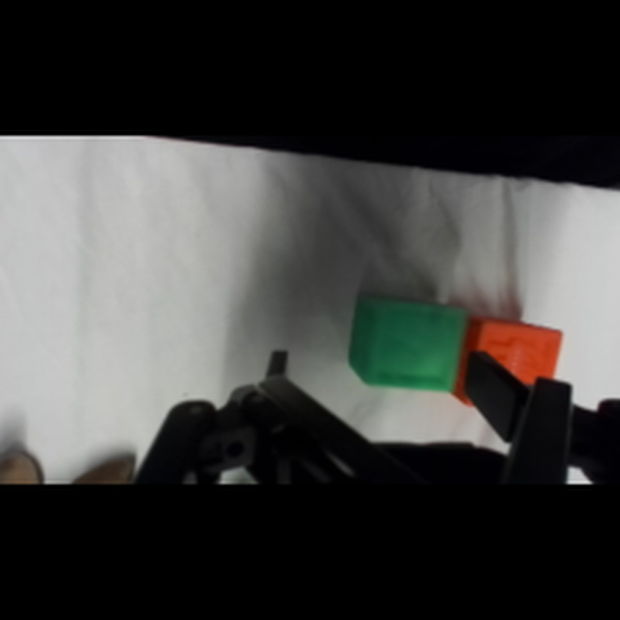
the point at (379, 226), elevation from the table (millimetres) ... 0
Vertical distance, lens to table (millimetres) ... 246
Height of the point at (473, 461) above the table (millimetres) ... 170
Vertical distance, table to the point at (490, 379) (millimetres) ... 126
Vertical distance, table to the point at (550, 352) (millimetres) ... 45
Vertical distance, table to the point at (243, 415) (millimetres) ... 143
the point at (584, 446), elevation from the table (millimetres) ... 154
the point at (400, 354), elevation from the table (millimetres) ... 40
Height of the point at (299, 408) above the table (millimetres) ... 155
